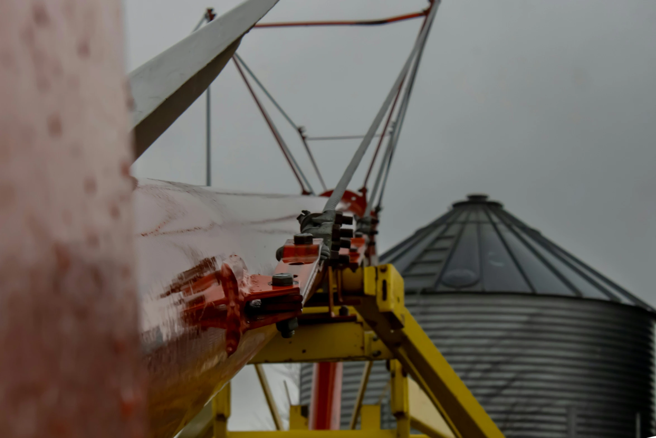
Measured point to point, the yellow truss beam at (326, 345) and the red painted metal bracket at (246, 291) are 1.67m apart.
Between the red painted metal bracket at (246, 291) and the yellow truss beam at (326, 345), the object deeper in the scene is the yellow truss beam.
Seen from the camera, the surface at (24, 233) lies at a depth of 1.14m.
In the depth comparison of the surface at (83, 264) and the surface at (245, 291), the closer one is the surface at (83, 264).
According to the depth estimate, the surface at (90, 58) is 1.16m from the camera.
